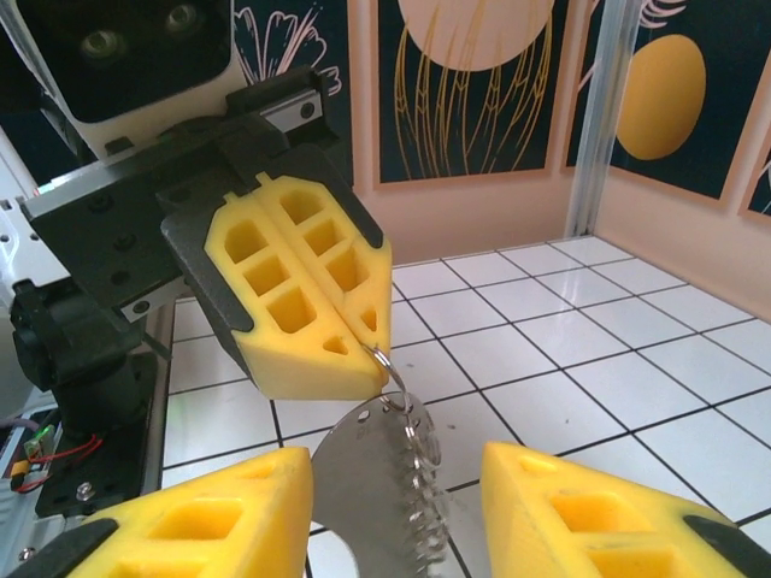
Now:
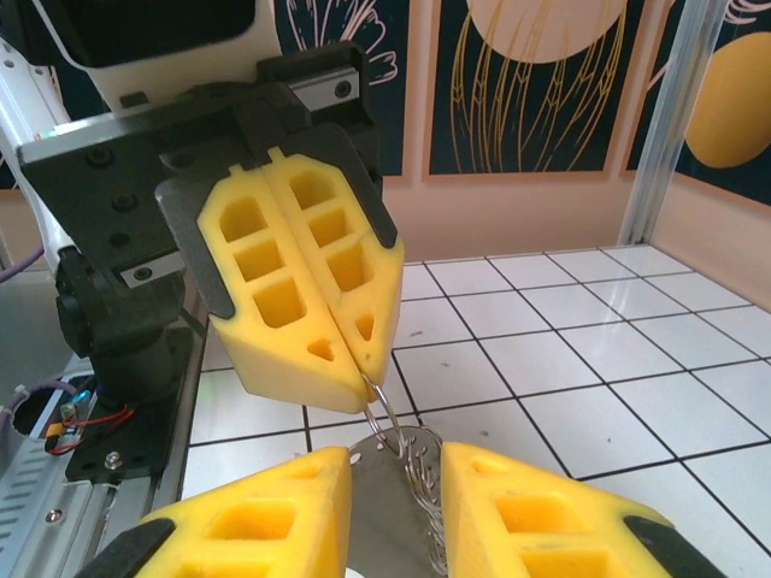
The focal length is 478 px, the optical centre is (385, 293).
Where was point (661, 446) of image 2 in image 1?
[614, 421]
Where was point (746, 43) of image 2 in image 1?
[660, 45]
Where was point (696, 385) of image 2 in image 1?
[642, 363]
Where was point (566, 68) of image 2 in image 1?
[502, 74]
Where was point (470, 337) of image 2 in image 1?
[431, 337]
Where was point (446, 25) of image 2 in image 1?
[384, 39]
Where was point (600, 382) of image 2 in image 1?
[556, 368]
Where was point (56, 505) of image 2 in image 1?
[28, 543]
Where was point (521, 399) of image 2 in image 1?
[483, 391]
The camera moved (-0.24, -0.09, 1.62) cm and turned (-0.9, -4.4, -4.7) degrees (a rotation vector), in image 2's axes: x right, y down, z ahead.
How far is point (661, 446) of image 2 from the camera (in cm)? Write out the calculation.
Match in image 1: (614, 421)
Lens distortion: small
With the camera's turn undone = (614, 421) rotated by (0.9, 4.4, 4.7) degrees = (648, 438)
Disparity in x = 648 - 661 = -13 px
Pixels from centre = 648 - 385 = 263 px
Depth = (focal length · move right - pixels from centre · move ahead) / disparity = (478 · (-0.24) - 263 · 1.62) / (-13) = (-114.72 - 426.06) / (-13) = -540.78 / (-13) = 41.6 cm
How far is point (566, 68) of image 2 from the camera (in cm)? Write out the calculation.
Match in image 1: (502, 74)
Lens distortion: small
With the camera's turn undone = (502, 74) rotated by (0.9, 4.4, 4.7) degrees = (561, 72)
Disparity in x = 561 - 566 = -5 px, too small to triangulate
Depth by eye ≈ 70.4 cm
